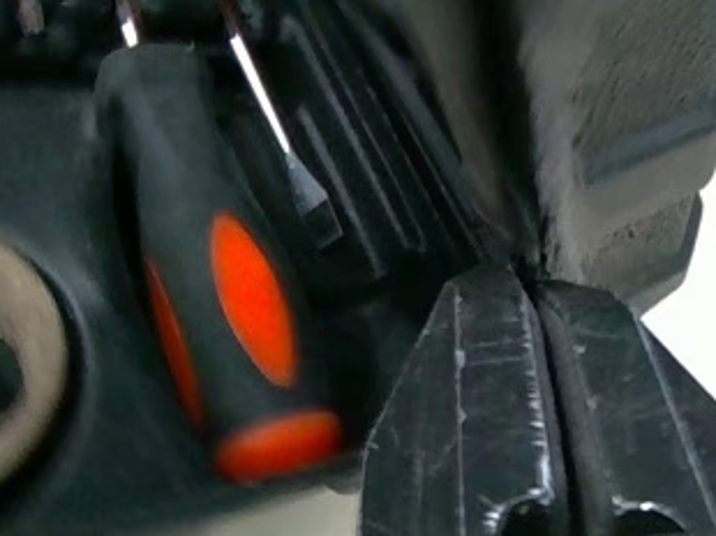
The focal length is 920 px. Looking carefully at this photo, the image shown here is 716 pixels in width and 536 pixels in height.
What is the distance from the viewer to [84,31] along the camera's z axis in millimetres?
177

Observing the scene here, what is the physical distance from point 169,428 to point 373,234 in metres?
0.056

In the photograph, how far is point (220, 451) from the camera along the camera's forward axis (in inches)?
5.30

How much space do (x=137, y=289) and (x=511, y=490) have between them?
0.094 meters

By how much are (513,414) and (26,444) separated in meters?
0.082

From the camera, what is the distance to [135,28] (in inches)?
7.08

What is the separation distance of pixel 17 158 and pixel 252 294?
0.045 metres

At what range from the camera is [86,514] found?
12.7 centimetres

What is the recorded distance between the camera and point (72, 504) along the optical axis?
127 mm

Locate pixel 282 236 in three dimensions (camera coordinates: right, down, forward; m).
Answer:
(-0.013, -0.006, 0.167)

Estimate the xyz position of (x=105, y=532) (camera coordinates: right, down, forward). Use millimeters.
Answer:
(-33, 35, 127)

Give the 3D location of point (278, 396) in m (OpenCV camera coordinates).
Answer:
(-0.011, 0.019, 0.137)

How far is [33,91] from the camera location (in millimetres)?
164

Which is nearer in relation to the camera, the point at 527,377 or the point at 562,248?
the point at 527,377

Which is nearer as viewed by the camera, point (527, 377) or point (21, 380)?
point (527, 377)

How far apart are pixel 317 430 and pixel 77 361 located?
0.036 meters

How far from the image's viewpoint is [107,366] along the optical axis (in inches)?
5.42

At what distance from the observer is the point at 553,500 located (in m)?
0.063

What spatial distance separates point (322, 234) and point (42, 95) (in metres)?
0.053

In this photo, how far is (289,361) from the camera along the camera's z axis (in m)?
0.140
